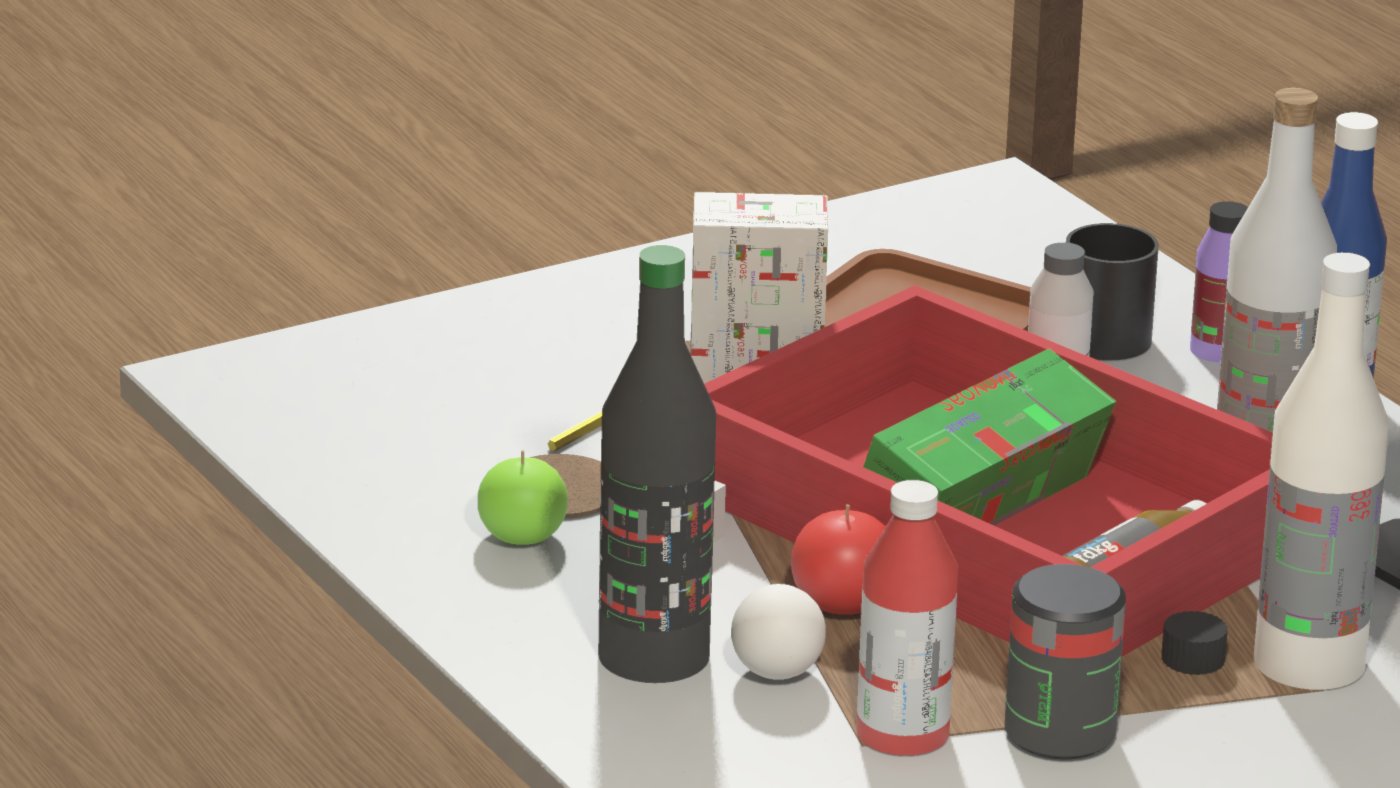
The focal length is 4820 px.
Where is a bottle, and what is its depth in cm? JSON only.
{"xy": [1275, 272], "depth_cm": 341.5}
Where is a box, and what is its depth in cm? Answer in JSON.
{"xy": [755, 276], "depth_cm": 354.4}
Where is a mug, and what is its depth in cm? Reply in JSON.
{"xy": [1119, 287], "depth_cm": 365.8}
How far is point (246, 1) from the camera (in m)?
5.888
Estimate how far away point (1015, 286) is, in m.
3.767
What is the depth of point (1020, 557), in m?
3.264
